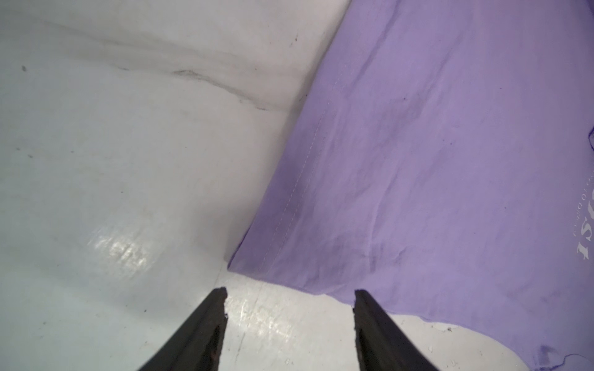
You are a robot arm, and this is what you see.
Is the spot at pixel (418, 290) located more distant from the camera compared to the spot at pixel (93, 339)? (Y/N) Y
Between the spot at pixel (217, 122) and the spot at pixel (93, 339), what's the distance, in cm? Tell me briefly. About 11.6cm.
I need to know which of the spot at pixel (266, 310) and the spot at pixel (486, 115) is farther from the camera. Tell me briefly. Farther: the spot at pixel (486, 115)
